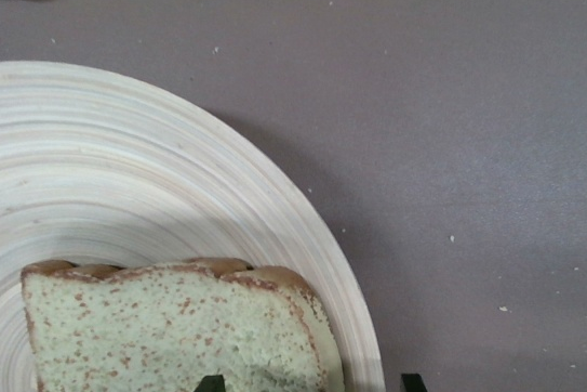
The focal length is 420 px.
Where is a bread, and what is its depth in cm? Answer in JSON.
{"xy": [155, 335], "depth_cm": 17.9}
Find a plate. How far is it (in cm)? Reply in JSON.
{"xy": [155, 161], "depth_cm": 18.5}
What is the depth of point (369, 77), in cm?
20.7
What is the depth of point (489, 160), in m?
0.206
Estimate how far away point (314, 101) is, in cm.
20.9
